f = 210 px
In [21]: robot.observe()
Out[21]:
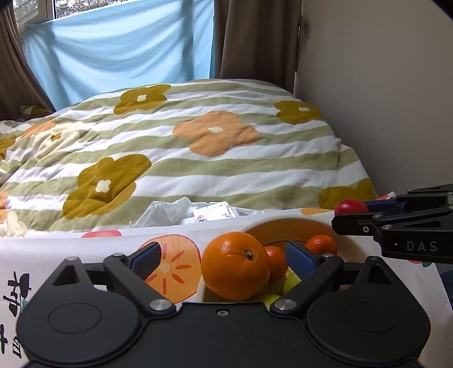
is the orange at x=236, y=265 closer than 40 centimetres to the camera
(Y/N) Y.
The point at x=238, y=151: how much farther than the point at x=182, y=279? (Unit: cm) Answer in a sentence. The front-to-back separation from the point at x=182, y=279 back to the point at x=238, y=151 is 44.0 centimetres.
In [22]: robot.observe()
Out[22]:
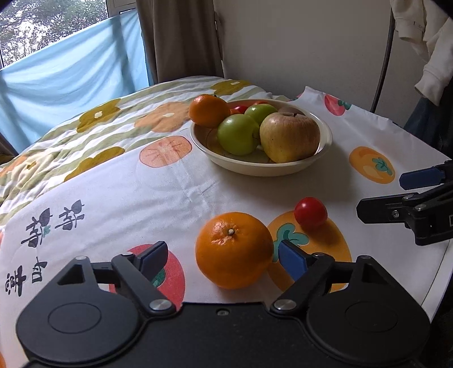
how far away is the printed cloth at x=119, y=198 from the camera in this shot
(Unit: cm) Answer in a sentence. The printed cloth at x=119, y=198 appears at a camera distance of 24.9 centimetres.
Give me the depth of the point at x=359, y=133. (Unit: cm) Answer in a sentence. Looking through the camera, the point at x=359, y=133 is about 32.0 centimetres away.
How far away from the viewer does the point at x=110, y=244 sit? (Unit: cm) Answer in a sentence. Looking through the camera, the point at x=110, y=244 is about 20.2 centimetres away.
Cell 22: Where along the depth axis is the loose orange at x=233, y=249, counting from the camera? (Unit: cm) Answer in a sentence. In camera coordinates, the loose orange at x=233, y=249 has a depth of 13.1 centimetres.
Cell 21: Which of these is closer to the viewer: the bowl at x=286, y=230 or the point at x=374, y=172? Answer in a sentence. Between the bowl at x=286, y=230 and the point at x=374, y=172, the one more in the foreground is the bowl at x=286, y=230.
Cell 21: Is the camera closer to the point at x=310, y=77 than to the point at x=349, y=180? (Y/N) N.
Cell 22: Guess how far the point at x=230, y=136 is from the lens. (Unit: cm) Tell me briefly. The camera depth at the point at x=230, y=136 is 25.3 centimetres.
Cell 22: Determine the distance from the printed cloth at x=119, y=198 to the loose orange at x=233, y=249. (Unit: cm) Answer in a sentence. From the printed cloth at x=119, y=198 to the loose orange at x=233, y=249 it is 18.6 centimetres.
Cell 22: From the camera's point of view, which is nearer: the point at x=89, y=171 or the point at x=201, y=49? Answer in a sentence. Between the point at x=89, y=171 and the point at x=201, y=49, the lens is nearest to the point at x=89, y=171.
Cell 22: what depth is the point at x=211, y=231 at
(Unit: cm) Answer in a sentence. The camera sees the point at x=211, y=231 at a depth of 14.2 centimetres.
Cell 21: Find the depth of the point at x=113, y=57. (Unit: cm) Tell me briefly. The depth of the point at x=113, y=57 is 100.7 centimetres.
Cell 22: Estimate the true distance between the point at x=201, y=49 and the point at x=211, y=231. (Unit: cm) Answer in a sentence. Measured point to point, the point at x=201, y=49 and the point at x=211, y=231 are 155.1 centimetres apart.
